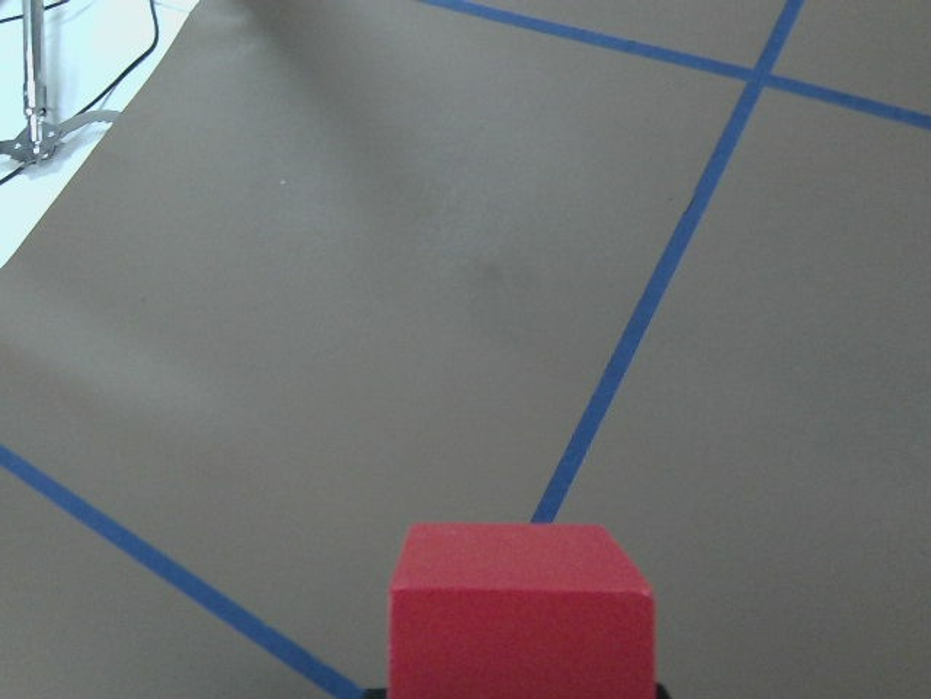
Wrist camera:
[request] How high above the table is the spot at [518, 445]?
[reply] About 0.0 inches.
